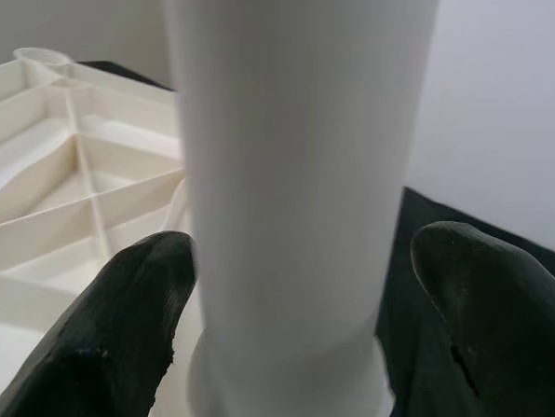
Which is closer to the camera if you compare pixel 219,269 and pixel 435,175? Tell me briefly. Pixel 219,269, it seems.
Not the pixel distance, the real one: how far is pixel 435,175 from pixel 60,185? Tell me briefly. I'd say 0.380 meters.
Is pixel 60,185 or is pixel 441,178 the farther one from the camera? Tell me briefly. Pixel 441,178 is deeper.
